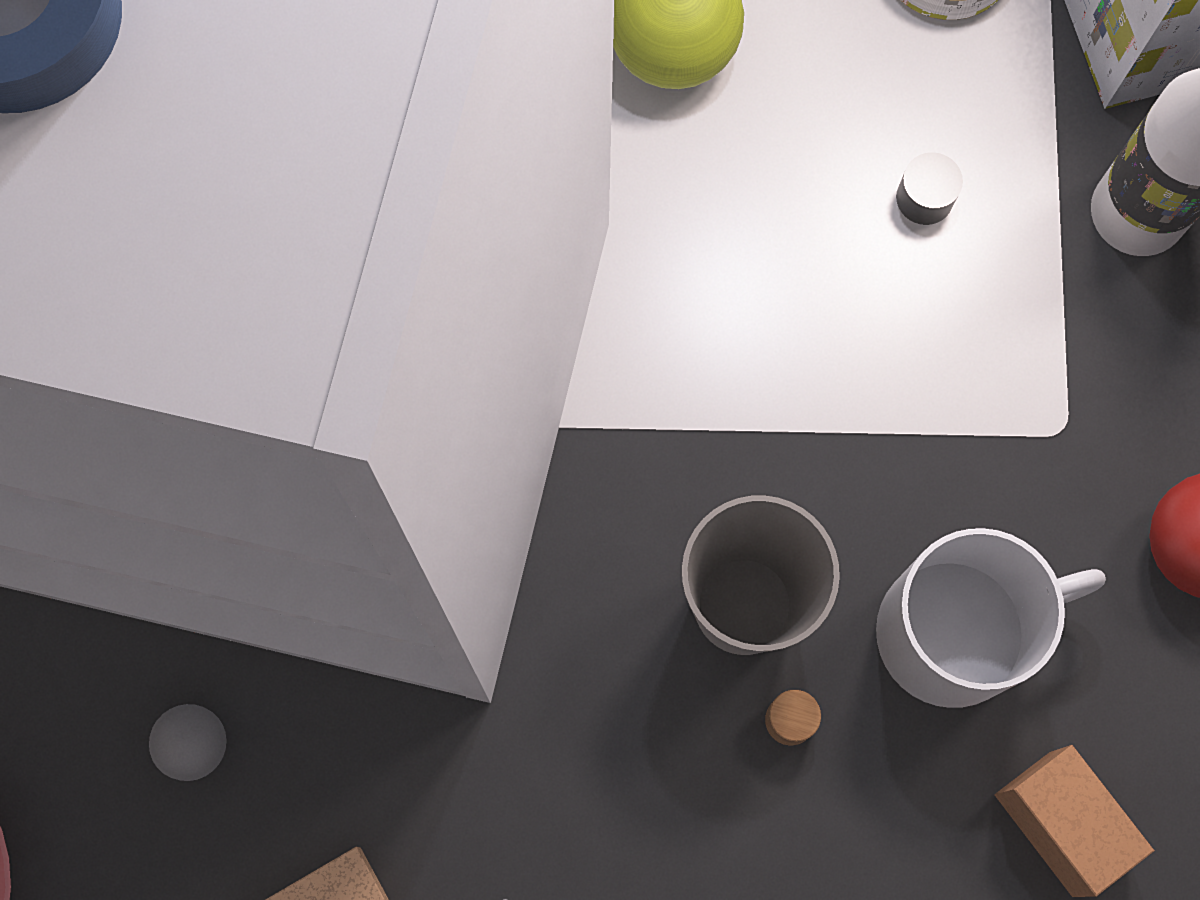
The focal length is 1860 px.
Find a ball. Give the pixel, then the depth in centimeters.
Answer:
(187, 742), 103.0 centimeters

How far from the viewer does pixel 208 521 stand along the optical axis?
26.99 inches

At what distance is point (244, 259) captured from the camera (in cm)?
50.2

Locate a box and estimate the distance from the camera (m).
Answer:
[1074,823], 1.011 m

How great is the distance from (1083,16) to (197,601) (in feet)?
2.127

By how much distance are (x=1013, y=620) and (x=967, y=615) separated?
27 mm

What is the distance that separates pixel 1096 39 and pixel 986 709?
0.418 m

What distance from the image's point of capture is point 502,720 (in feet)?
3.530

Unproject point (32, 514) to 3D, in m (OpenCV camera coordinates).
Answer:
(-0.271, 0.031, 0.887)

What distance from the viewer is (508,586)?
101.7cm

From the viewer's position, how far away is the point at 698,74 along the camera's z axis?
1.122 metres

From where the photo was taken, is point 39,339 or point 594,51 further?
point 594,51

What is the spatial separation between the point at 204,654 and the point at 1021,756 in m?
0.477

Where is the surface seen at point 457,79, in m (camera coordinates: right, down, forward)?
(-0.039, -0.103, 0.515)

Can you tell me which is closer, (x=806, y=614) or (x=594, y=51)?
(x=594, y=51)

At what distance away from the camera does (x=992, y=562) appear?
1.064 meters

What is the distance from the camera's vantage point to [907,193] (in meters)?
1.122

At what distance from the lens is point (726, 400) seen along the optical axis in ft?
3.675

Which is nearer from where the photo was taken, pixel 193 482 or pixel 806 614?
pixel 193 482
